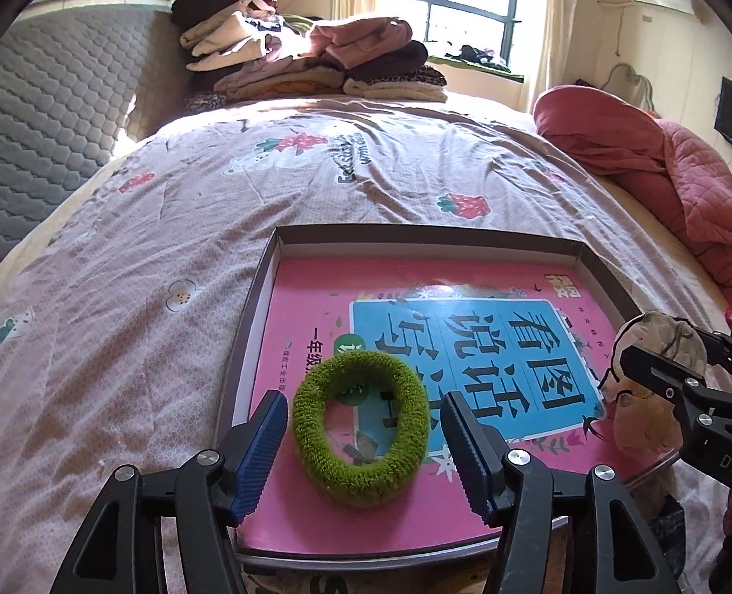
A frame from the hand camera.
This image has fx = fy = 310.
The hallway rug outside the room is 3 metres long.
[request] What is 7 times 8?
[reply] It's 56
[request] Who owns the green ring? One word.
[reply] Unknown
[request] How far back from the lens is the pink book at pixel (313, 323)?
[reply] about 7.9 inches
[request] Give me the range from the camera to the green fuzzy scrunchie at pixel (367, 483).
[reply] about 4.3 inches
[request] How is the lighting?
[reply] Bright daylight from the window
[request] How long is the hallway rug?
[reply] The hallway rug is 3 metres long.
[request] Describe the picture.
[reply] A black gripper reaches toward a fuzzy green ring in a shallow tray on a bed, with folded fabrics piled up behind.
